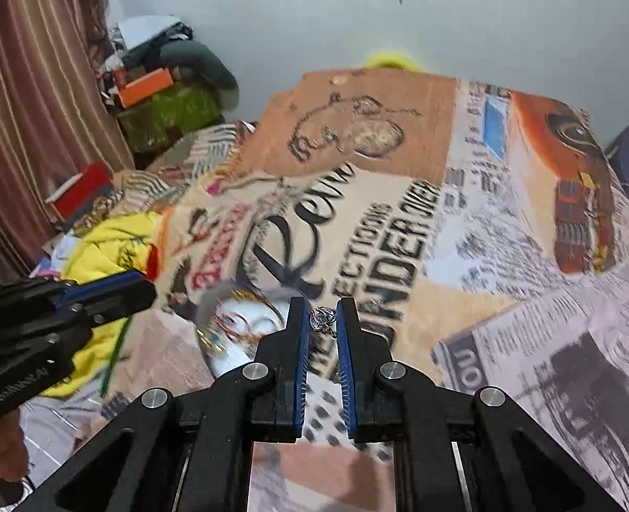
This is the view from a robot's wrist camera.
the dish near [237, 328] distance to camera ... 0.265 metres.
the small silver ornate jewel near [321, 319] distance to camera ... 0.281 metres.
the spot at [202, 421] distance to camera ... 0.064 metres.
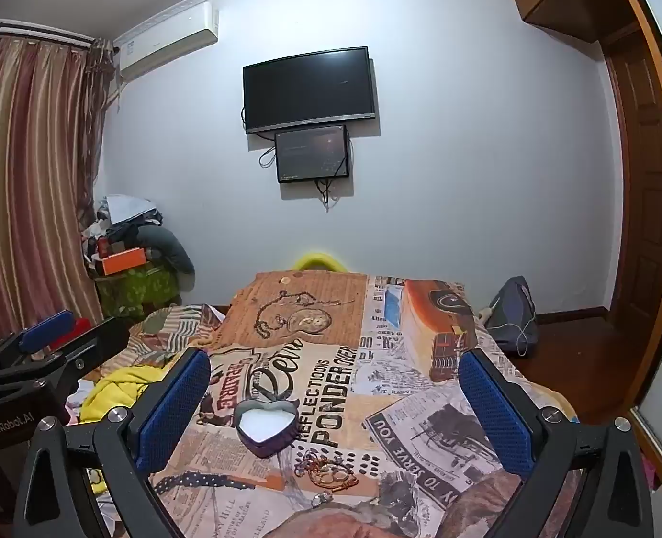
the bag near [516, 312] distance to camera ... 1.384 metres.
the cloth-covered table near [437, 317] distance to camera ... 0.814 metres.
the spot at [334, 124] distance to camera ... 1.450 metres.
